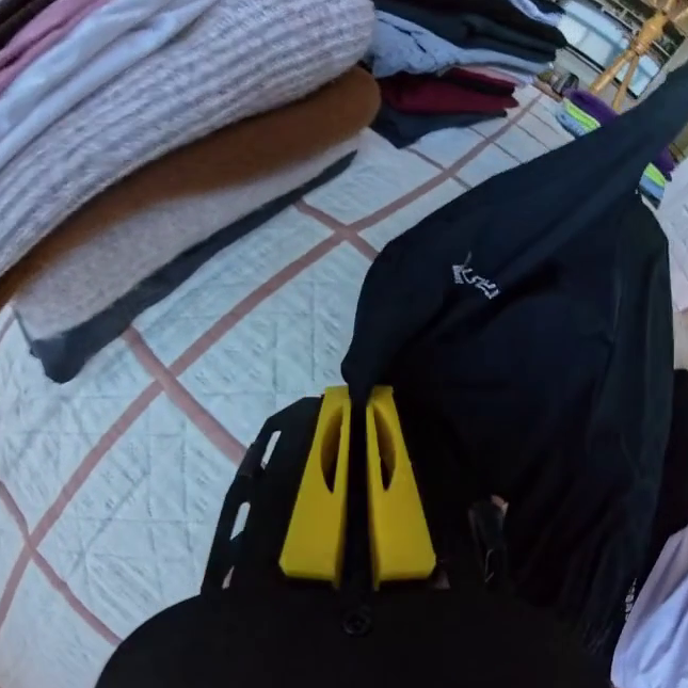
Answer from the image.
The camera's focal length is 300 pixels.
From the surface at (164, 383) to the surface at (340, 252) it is 0.208 m.
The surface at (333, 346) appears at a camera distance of 0.263 m.
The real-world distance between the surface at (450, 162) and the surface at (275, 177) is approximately 0.304 m.
